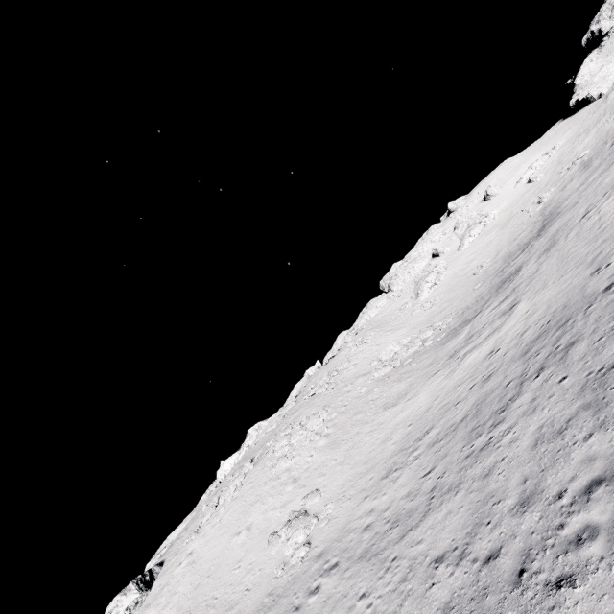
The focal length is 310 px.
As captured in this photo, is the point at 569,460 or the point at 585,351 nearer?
the point at 569,460

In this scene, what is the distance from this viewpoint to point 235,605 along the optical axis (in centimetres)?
1691

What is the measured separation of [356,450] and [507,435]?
502 inches

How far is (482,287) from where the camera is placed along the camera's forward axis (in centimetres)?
3584

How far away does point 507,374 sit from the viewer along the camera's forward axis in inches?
582

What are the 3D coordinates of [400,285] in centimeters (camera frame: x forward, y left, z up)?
(6831, -2081, 480)

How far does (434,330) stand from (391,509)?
77.4 feet

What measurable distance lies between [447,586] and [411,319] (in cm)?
3854

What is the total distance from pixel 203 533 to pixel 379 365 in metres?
23.7

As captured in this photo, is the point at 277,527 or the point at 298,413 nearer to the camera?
the point at 277,527

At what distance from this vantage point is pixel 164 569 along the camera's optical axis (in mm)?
29375

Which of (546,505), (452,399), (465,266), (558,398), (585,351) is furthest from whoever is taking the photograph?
(465,266)

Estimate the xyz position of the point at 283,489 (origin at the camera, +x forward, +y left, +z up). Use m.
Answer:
(24.64, 1.89, -14.67)

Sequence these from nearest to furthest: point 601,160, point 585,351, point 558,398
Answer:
point 558,398 → point 585,351 → point 601,160

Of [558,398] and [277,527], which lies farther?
[277,527]

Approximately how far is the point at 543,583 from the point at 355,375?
30.2 m

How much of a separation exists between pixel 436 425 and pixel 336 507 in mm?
7563

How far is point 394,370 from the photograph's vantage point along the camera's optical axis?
99.1ft

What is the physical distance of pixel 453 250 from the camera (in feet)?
199

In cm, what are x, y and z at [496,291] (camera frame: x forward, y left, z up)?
(2920, -1802, 151)

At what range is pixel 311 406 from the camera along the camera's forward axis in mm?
36844

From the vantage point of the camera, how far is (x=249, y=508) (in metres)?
25.9

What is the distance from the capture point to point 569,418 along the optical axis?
370 inches
